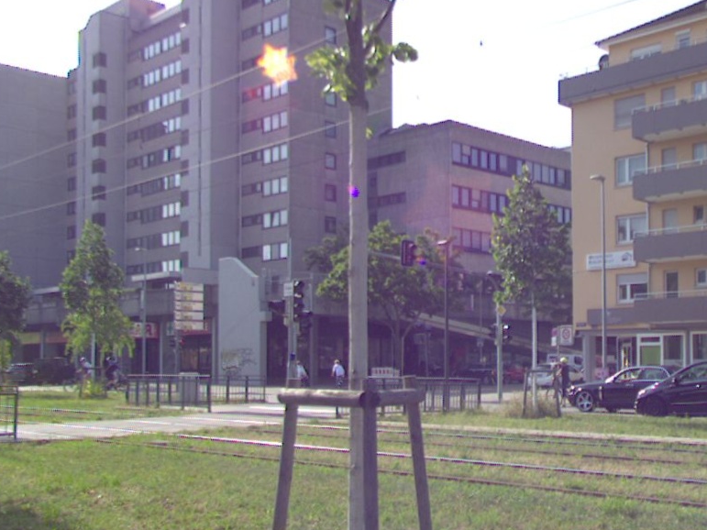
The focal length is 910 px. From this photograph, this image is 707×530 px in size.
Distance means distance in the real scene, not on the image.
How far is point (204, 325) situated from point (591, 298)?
105 ft

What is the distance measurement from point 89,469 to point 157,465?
93 cm

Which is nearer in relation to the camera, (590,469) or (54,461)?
(590,469)

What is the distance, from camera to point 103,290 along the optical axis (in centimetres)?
3620

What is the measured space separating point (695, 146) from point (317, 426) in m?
26.4

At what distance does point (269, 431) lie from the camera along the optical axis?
19.5m

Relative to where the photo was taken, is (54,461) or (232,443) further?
(232,443)

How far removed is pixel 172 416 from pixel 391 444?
11.0 m

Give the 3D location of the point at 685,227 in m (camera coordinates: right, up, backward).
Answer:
(14.98, 1.70, -39.82)

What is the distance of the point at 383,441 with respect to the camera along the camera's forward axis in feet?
52.8

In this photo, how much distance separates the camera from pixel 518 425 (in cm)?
1875

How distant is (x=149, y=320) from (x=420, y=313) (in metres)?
22.2

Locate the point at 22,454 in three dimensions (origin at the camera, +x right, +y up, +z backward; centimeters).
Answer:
(-501, -286, -1482)

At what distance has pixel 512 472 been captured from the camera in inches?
446

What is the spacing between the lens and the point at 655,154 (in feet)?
135

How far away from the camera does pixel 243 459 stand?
1337 cm

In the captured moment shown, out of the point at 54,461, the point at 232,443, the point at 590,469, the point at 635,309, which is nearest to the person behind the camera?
the point at 590,469

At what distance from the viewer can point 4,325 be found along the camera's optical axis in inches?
1704

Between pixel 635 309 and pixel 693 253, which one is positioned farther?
pixel 635 309

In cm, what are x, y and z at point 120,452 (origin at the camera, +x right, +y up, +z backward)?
(-360, -289, -1499)

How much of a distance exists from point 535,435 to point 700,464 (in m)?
5.27

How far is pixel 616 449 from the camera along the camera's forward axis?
13767 mm

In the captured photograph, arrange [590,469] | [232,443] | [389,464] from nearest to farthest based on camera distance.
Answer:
[590,469]
[389,464]
[232,443]
